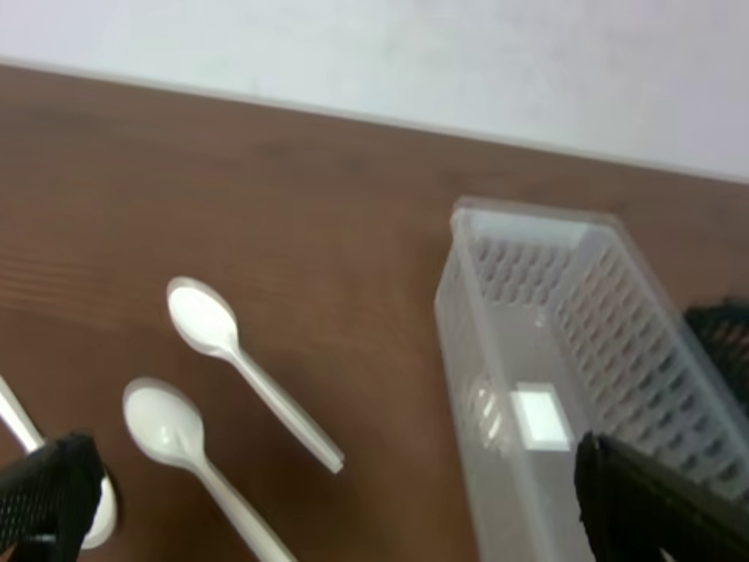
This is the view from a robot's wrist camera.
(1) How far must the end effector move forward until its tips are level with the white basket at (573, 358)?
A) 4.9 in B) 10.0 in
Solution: B
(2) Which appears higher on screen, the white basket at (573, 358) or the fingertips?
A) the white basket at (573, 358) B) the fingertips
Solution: A
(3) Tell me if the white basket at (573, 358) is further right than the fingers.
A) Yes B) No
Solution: A
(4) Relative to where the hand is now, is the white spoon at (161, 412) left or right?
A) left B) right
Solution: A
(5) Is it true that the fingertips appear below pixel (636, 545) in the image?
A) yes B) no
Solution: B
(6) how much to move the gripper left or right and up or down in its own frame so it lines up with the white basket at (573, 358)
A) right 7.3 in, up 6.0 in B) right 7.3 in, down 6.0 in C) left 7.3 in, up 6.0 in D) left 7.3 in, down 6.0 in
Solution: B
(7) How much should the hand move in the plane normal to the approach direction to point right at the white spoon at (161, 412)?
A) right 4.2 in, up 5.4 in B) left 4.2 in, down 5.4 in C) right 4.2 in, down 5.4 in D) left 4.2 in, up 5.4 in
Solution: B
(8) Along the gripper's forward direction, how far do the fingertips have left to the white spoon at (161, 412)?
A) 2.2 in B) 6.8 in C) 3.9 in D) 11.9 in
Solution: B
